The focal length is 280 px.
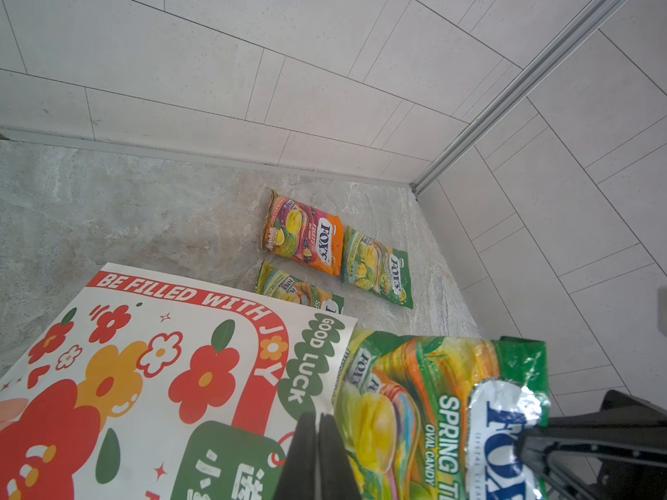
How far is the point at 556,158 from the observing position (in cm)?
63.8

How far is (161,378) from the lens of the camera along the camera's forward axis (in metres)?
0.161

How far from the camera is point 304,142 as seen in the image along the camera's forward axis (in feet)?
2.020

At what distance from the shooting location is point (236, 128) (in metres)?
0.529

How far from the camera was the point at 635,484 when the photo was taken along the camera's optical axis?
167 mm

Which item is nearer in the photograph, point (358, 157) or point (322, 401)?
point (322, 401)

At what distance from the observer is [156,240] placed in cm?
40.4

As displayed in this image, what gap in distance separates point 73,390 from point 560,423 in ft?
0.968

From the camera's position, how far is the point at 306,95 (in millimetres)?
527

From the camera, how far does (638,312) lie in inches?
21.38

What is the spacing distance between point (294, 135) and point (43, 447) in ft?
1.848

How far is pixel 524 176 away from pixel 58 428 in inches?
32.78

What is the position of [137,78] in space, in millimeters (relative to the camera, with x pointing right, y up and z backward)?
(-291, 237, -404)

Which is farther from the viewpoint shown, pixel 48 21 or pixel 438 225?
pixel 438 225

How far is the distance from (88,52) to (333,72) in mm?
359

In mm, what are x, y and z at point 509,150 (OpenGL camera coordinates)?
(408, 215, -705)

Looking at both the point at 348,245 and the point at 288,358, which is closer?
the point at 288,358
